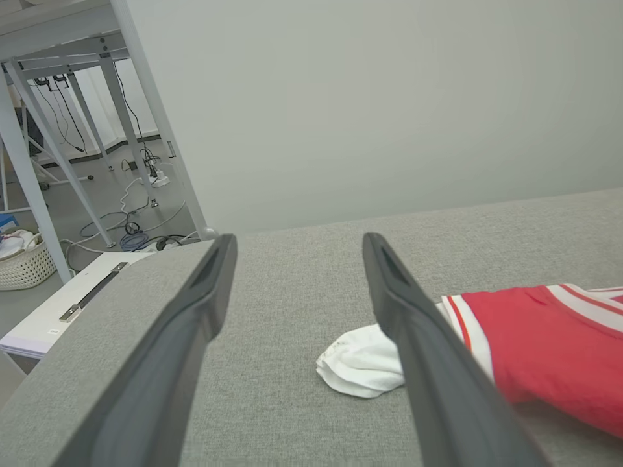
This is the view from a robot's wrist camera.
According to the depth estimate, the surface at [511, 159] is 62.7 cm from the camera.
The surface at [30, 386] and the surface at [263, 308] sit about 24.3 cm from each other.
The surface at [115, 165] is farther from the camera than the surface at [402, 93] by 180.8 cm.
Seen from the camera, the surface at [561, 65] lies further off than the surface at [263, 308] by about 22.6 cm.
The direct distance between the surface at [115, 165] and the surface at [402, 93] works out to 251.3 cm.
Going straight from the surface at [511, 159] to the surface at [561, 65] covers 17.1 cm.
